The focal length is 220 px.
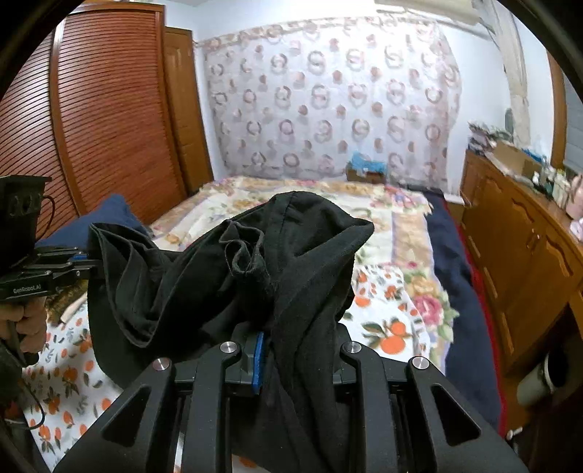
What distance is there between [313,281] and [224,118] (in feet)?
7.196

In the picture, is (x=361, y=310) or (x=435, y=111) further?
(x=435, y=111)

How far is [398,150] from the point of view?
1506mm

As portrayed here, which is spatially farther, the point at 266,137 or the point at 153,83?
the point at 266,137

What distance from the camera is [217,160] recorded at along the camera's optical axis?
6.883 ft

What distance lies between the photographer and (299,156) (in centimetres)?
184.2

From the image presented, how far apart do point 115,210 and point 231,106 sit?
5.950ft

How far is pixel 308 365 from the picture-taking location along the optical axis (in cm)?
7.4

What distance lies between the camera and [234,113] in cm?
175.1

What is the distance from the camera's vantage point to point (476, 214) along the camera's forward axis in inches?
47.55

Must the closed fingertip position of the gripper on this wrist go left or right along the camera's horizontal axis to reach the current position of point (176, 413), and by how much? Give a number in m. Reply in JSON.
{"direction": "left", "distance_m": 0.037}

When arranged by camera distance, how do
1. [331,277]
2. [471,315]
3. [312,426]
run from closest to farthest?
[312,426], [331,277], [471,315]

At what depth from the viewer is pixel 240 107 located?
1698 millimetres

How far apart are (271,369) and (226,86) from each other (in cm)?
221.2

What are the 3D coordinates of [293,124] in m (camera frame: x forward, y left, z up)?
(1.680, -0.027, 1.035)

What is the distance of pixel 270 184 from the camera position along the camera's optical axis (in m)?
1.297

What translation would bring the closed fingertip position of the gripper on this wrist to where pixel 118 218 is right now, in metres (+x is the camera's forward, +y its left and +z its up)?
(0.224, 0.338, 0.100)

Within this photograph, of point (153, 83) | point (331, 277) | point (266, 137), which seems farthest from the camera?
point (266, 137)

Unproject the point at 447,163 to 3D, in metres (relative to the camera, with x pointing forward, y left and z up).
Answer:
(1.388, -1.223, 0.679)

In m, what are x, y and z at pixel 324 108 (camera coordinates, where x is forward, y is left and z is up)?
(1.525, -0.264, 1.111)

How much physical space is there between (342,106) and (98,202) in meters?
1.709

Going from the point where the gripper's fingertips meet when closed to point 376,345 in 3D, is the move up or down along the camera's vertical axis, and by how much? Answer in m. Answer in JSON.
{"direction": "down", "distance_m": 0.170}

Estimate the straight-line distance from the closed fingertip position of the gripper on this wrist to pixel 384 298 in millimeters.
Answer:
503

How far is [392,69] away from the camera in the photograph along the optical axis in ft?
3.761

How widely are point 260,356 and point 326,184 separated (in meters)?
1.220

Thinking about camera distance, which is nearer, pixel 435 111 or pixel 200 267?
pixel 200 267

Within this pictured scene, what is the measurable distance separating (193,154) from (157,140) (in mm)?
898
